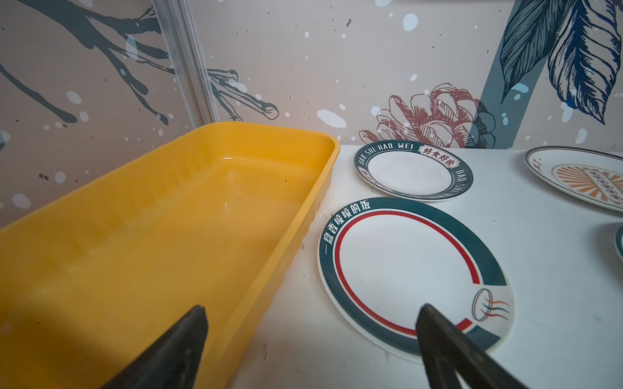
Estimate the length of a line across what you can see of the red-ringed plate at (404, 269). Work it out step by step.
True size ≈ 17.3 cm
Edge pixels: (325, 286), (500, 266)
Size in the image = √((500 - 325)² + (286 - 266)²) = 176 px
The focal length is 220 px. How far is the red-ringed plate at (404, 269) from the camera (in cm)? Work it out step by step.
Depth = focal length · true size / size in the image = 220 · 17.3 / 176 = 21.6 cm
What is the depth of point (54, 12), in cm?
23.6
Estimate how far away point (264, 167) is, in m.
0.384
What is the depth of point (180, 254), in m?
0.251
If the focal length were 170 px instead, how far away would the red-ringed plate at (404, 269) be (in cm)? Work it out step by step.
Depth = focal length · true size / size in the image = 170 · 17.3 / 176 = 16.7 cm
